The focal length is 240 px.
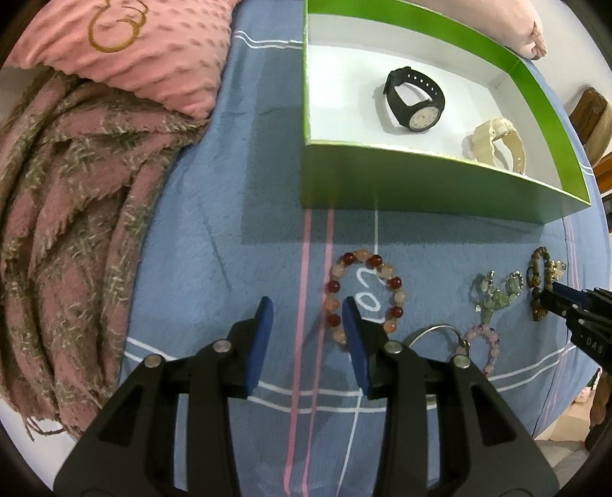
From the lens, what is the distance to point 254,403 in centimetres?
12.6

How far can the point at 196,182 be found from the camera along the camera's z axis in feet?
0.496

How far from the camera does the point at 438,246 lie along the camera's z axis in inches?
5.91

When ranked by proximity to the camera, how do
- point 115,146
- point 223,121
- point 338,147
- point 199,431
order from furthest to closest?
point 223,121, point 115,146, point 338,147, point 199,431

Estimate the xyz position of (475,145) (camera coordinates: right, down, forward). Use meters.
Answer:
(0.151, -0.088, 0.156)

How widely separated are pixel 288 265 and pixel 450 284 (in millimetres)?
116

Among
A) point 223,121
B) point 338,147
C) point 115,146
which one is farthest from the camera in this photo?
point 223,121

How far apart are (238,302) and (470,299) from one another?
16.7 cm

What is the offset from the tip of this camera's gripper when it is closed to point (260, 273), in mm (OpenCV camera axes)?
(-28, -16, 12)

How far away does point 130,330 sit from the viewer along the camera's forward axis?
0.429ft

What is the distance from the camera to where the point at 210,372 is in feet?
0.205

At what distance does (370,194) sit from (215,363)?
112 millimetres

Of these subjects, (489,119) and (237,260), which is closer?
(237,260)

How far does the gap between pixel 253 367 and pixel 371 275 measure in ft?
0.316

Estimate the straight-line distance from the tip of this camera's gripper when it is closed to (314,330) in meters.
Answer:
0.020

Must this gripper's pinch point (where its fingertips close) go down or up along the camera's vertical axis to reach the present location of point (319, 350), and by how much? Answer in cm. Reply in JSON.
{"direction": "down", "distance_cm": 3.1}

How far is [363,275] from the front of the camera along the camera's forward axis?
0.475ft

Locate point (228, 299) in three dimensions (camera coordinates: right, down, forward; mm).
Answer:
(-48, 35, 139)

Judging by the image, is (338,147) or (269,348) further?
(269,348)

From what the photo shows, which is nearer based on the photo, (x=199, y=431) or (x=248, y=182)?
(x=199, y=431)

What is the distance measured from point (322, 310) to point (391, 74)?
19.7cm

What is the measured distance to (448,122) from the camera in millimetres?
171

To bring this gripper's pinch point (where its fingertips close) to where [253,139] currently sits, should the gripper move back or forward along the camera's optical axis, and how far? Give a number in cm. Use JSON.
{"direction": "forward", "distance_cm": 2.9}

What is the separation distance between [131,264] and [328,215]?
0.140 metres

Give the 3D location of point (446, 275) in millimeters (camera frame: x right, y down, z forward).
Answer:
(101, 23, 147)

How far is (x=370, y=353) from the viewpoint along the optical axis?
76mm

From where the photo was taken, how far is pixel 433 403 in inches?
5.00
